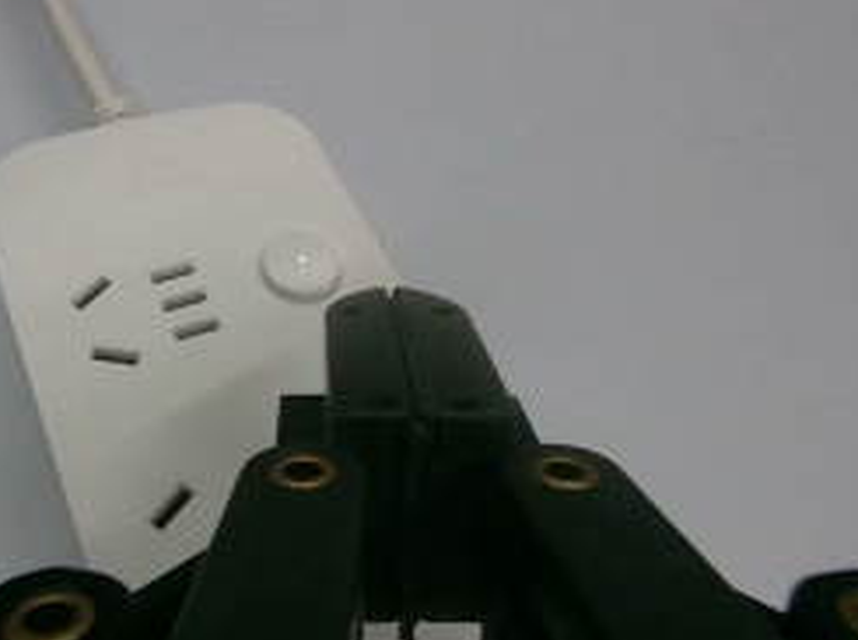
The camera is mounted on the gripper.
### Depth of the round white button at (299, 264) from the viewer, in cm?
13.7 cm

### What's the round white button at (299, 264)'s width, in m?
0.014 m

